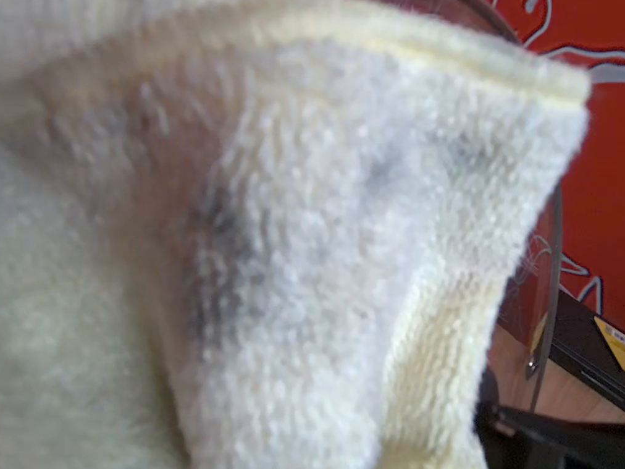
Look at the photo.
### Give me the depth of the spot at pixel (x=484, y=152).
6.8 centimetres

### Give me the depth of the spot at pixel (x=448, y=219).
7.2 centimetres

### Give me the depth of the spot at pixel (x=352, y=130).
5.8 centimetres

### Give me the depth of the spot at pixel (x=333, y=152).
5.6 centimetres

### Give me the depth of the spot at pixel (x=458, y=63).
6.4 centimetres

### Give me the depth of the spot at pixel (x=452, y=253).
7.4 centimetres

